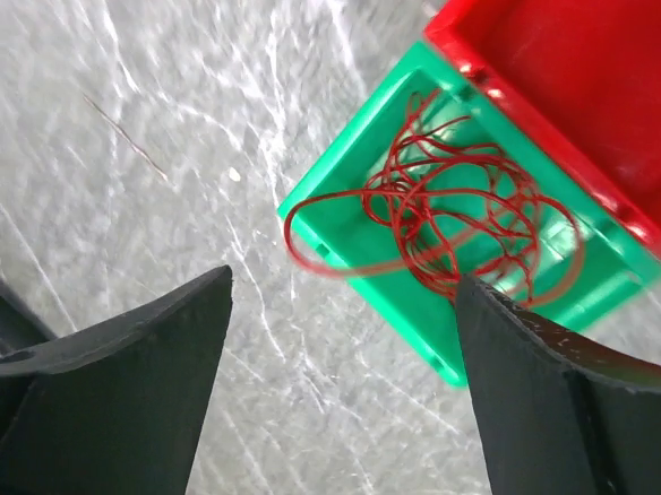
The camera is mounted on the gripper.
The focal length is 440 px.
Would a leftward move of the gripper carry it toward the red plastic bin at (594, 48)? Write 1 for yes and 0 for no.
0
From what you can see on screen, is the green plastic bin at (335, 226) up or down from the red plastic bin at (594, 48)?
down
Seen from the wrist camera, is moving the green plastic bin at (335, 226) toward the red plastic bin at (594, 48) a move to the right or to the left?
right
